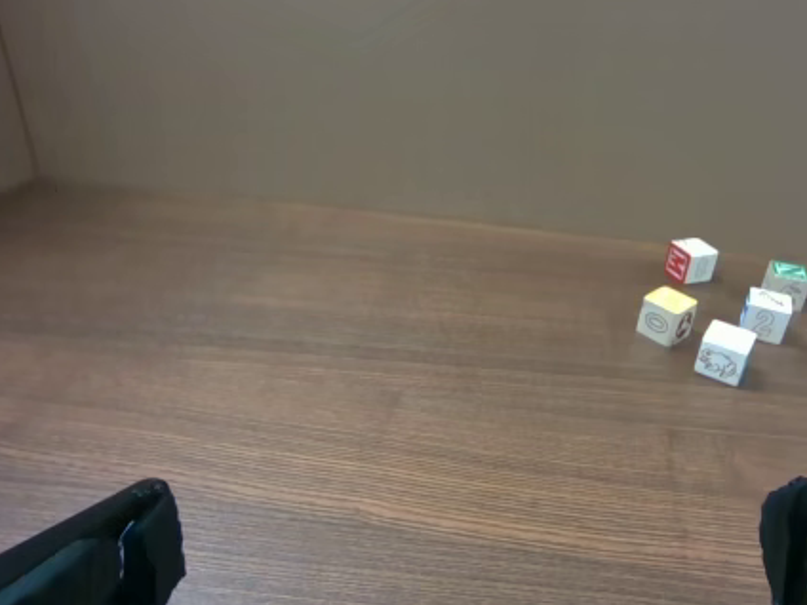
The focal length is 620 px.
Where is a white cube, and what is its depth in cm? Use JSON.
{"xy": [729, 341], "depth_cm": 41.1}
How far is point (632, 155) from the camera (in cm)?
57.9
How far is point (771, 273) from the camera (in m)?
0.52
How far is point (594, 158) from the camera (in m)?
0.59
